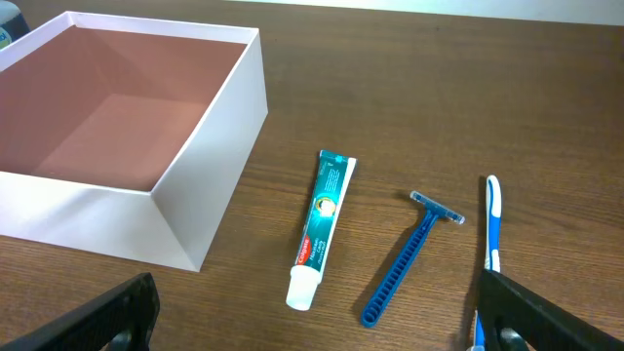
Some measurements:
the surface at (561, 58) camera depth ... 44.1 cm
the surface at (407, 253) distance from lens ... 23.3 cm
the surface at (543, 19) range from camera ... 52.5 cm
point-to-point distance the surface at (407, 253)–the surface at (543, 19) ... 53.9 cm
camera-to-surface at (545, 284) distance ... 22.4 cm
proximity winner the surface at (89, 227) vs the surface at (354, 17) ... the surface at (89, 227)
